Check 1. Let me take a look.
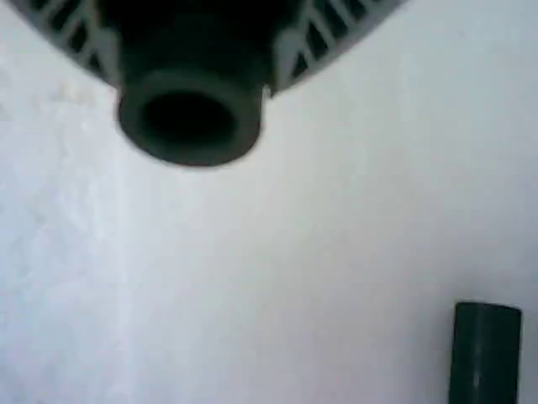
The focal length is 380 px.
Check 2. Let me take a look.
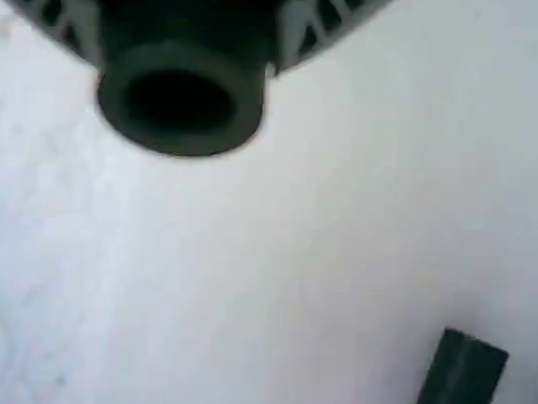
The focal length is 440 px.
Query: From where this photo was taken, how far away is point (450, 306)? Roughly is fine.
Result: 0.25 m.
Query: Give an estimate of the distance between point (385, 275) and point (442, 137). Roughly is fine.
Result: 0.09 m.
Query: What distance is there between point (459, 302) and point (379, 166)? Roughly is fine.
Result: 0.09 m.
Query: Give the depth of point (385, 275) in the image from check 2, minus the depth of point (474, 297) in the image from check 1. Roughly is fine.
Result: 0.03 m.
